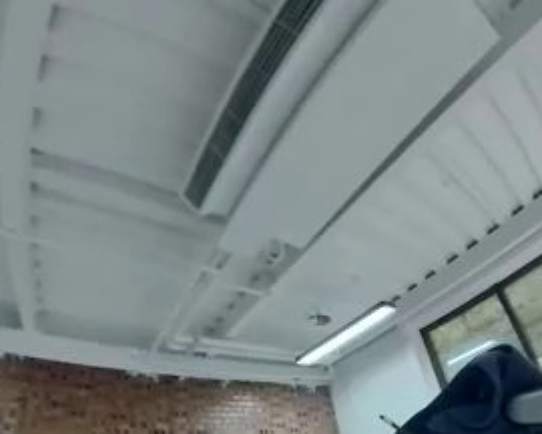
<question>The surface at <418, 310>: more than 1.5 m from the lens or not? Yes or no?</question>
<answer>yes</answer>
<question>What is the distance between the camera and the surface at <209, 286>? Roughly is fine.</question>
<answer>2.0 m</answer>
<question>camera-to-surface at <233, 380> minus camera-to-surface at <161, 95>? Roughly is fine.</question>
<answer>1.5 m</answer>
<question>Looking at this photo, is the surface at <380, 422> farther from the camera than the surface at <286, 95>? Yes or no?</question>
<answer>yes</answer>
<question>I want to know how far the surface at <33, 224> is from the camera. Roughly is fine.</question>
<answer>1.8 m</answer>
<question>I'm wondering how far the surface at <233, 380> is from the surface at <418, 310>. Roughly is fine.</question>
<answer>2.2 m</answer>
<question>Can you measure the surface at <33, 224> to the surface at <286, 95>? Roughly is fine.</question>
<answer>1.8 m</answer>
